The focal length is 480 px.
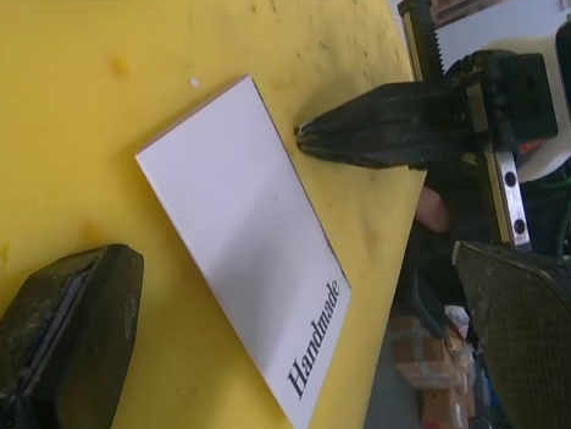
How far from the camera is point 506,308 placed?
8.4 cm

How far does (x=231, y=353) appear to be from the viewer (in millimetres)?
112

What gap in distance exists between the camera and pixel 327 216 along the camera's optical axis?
0.179 m

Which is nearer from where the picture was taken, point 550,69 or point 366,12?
point 550,69

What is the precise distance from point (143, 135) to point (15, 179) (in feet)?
0.108

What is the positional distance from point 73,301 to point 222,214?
53mm

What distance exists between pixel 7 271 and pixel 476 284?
0.084 meters

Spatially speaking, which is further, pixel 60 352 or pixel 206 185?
pixel 206 185

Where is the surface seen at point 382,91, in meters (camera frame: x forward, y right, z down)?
(0.184, 0.036, -0.046)

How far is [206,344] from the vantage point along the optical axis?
106 mm

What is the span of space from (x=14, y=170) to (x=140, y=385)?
0.044 meters

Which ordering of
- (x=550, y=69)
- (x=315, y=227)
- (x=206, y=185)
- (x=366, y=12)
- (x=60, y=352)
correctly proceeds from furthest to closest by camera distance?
(x=366, y=12)
(x=550, y=69)
(x=315, y=227)
(x=206, y=185)
(x=60, y=352)

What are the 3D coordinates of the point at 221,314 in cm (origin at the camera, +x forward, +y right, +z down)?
(11.2, -1.5, 2.4)

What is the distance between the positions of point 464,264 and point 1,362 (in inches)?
3.33

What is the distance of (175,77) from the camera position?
119 millimetres

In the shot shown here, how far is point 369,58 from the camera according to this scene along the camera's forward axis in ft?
0.953

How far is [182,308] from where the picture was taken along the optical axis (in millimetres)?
102

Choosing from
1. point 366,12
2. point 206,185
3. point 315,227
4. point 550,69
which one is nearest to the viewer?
point 206,185

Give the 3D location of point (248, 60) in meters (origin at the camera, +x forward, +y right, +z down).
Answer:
(0.156, -0.012, -0.050)

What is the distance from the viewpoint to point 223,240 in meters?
0.113

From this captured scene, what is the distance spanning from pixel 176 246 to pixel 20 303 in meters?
0.040

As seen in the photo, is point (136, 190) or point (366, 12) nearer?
point (136, 190)

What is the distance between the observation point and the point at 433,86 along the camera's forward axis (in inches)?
7.59
